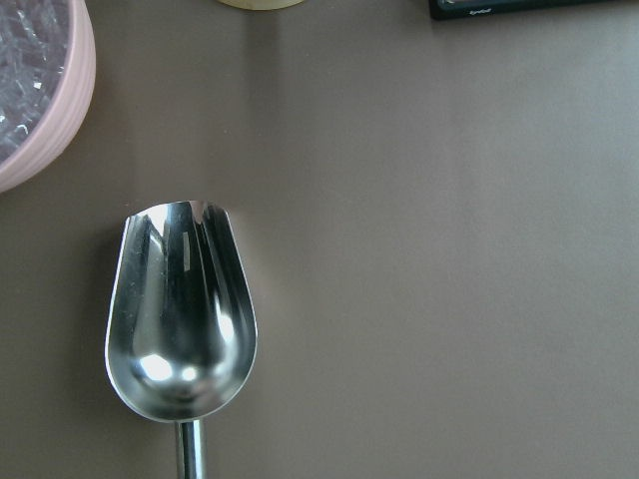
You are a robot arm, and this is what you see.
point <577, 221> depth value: 34 cm
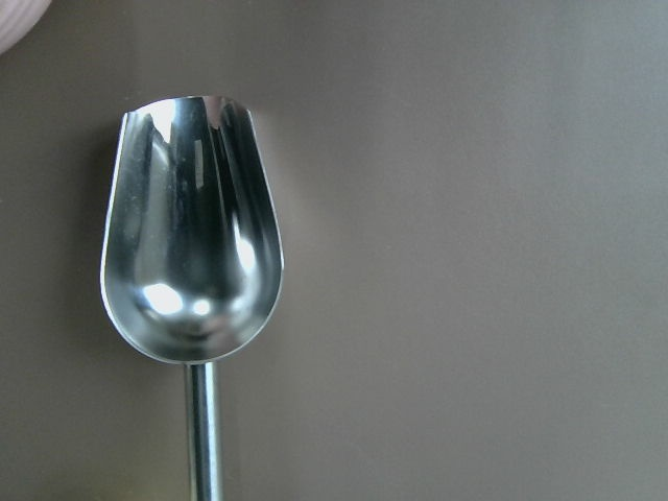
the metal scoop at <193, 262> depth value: 26 cm
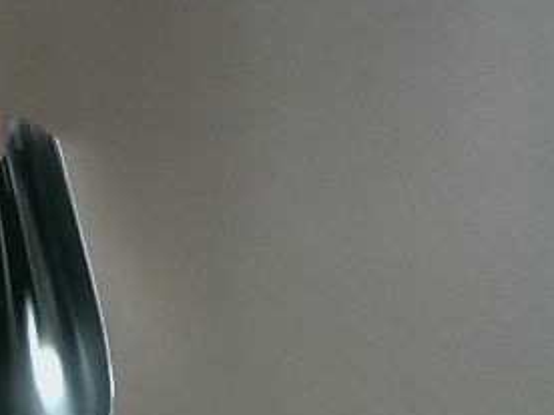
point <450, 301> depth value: 33 cm
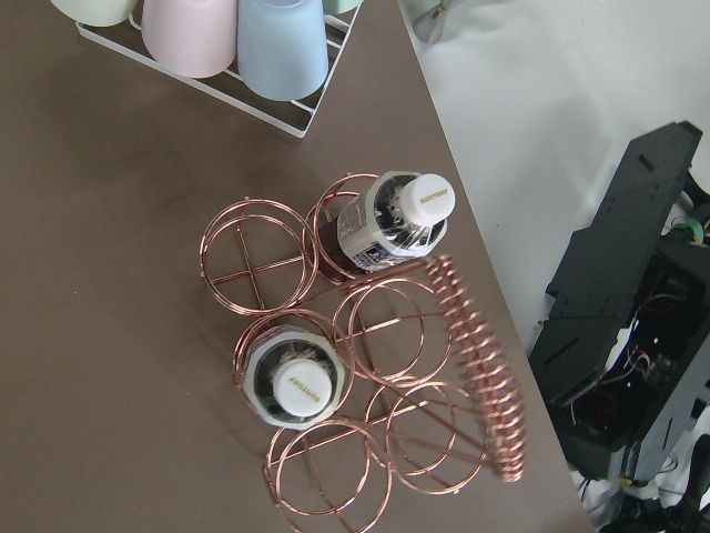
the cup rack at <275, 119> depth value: 51 cm
